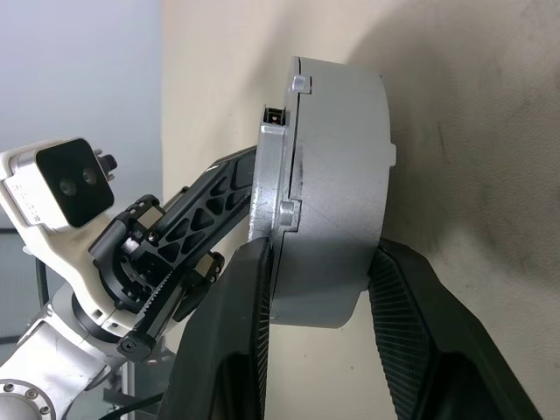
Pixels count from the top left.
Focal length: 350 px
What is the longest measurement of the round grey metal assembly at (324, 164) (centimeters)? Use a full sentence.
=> The real-world length of the round grey metal assembly at (324, 164) comes to approximately 7.6 cm.
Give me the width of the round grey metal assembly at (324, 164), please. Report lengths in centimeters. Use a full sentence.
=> In reality, the round grey metal assembly at (324, 164) is 3.4 cm wide.
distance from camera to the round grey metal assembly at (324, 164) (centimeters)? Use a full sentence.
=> Measured from the camera, the round grey metal assembly at (324, 164) is 8.5 cm away.
